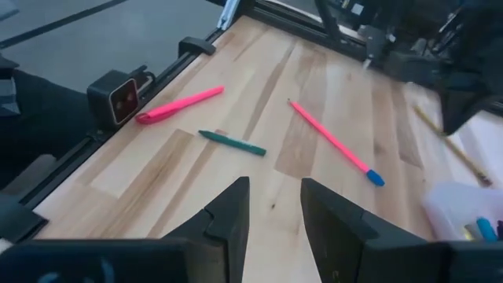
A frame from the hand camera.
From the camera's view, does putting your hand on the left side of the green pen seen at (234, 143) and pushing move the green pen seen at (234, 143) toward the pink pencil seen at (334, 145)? Yes
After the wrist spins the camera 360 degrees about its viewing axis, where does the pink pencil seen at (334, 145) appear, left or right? Right
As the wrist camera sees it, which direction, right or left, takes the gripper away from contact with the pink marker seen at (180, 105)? Right
